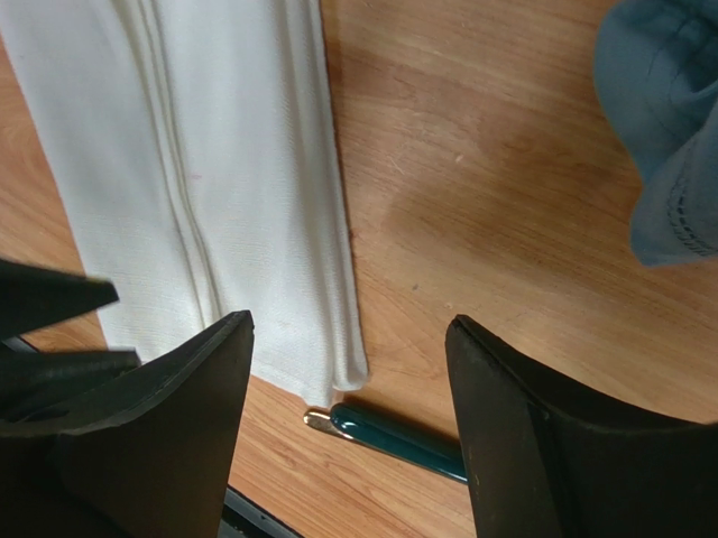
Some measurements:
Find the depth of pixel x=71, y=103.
About 230 millimetres.
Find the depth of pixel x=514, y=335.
About 174 millimetres.
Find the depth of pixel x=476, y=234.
About 165 millimetres.
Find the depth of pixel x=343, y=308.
About 204 millimetres.
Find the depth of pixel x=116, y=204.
About 245 millimetres.
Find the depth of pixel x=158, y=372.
About 96 millimetres.
